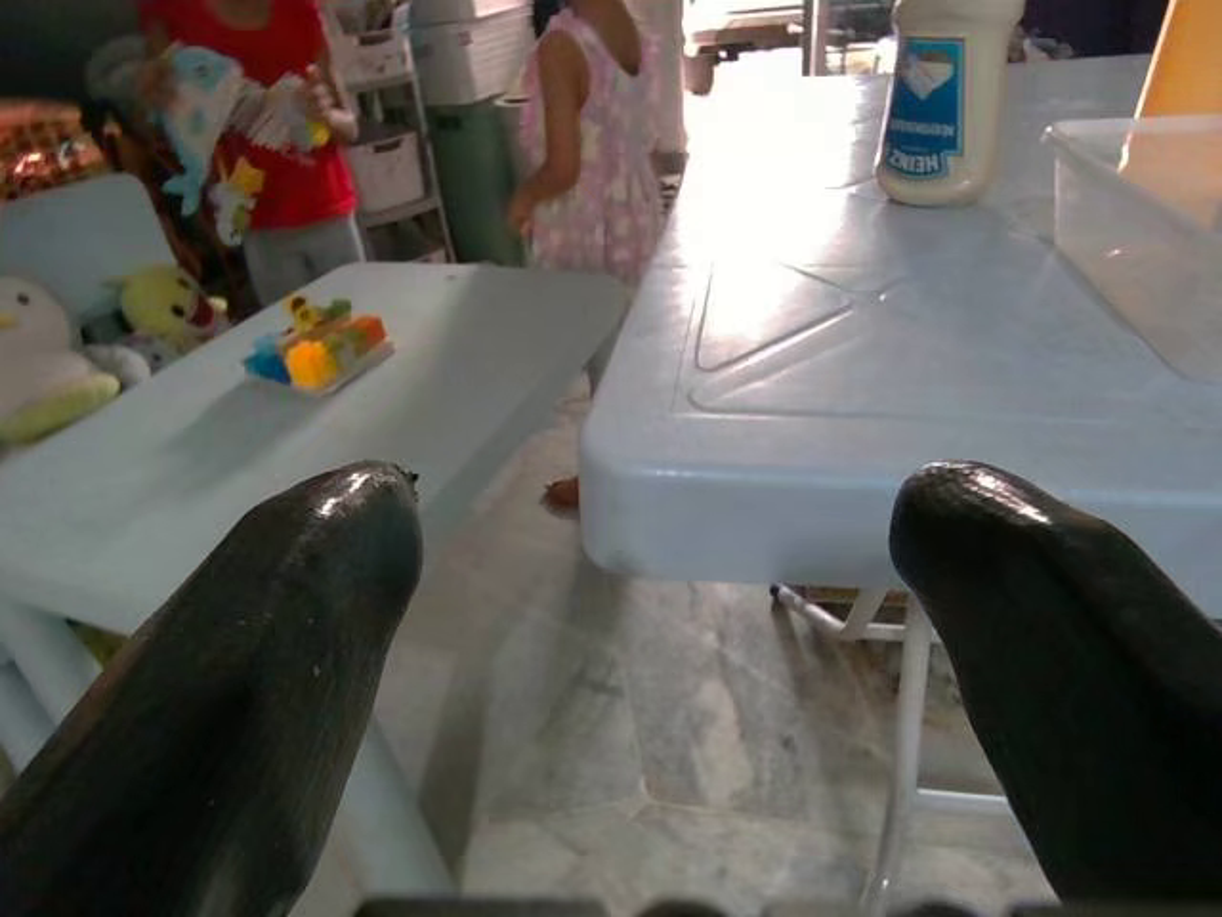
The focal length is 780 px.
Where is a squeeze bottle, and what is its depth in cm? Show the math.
Location: (948, 85)
Edges: (890, 93), (1002, 106)
Size in pixels = √((1002 − 890)² + (106 − 93)²) = 113 px
Physical size ≈ 5.4 cm
Depth = focal length × physical size ÷ size in pixels = 780 × 5.4 ÷ 113 = 37.3 cm
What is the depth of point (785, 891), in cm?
83.8
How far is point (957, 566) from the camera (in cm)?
8.8
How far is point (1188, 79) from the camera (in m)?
0.367
